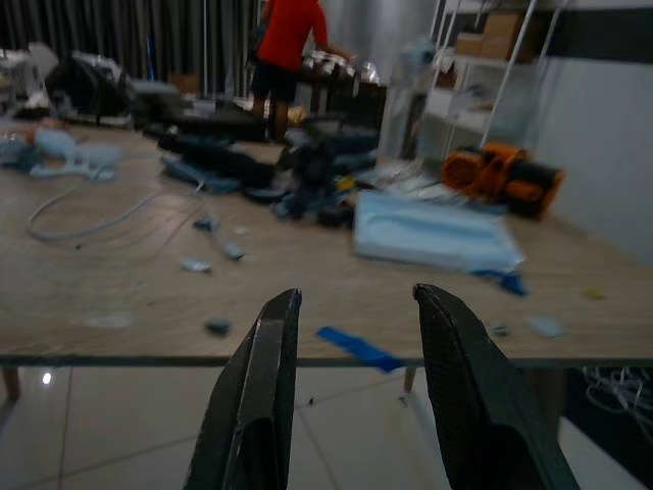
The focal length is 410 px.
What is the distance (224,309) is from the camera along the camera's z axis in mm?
327

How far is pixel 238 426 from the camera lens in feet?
0.214

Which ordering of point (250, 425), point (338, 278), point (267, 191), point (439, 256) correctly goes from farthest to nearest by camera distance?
point (267, 191) → point (439, 256) → point (338, 278) → point (250, 425)

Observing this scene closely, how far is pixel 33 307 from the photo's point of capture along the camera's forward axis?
29.9 centimetres

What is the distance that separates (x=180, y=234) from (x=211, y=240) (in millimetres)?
36

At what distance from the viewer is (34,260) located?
35.4cm

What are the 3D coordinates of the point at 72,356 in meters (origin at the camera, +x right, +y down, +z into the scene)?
(-0.161, 0.074, 0.264)

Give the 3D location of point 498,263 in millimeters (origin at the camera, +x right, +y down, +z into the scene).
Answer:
(195, 27, 472)

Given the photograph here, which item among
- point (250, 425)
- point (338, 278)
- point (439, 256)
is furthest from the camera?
point (439, 256)

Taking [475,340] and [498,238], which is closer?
[475,340]

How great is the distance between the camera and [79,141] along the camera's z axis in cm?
67.1

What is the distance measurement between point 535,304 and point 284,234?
0.269 metres

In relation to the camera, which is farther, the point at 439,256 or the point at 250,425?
the point at 439,256

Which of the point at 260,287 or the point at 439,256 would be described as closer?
the point at 260,287

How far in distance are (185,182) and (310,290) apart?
306 millimetres

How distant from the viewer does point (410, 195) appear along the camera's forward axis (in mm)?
647

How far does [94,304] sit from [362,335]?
0.203 m

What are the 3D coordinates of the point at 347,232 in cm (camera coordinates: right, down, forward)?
(2.4, -1.0, 49.4)

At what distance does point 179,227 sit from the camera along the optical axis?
1.481 feet

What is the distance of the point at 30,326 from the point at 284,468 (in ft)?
0.938

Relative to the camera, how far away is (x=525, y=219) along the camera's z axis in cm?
65.9

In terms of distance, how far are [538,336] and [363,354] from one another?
169 millimetres

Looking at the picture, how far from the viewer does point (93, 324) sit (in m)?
0.291
